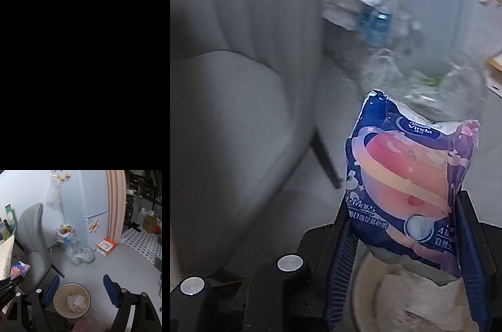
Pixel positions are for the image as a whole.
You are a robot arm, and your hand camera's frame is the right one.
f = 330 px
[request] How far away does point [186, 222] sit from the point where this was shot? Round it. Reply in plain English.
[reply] In this image, the depth of point [186, 222] is roughly 0.48m.
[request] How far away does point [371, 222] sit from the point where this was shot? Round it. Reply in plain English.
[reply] In this image, the depth of point [371, 222] is roughly 0.10m.
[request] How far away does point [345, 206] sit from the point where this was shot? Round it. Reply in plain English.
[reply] In this image, the depth of point [345, 206] is roughly 0.11m.
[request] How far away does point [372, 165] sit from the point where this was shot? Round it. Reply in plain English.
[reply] In this image, the depth of point [372, 165] is roughly 0.11m.
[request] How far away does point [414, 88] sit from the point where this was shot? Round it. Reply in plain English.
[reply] In this image, the depth of point [414, 88] is roughly 0.89m.
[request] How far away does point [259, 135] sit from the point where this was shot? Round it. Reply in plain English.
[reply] In this image, the depth of point [259, 135] is roughly 0.55m.
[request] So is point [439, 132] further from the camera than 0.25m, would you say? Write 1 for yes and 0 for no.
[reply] 0
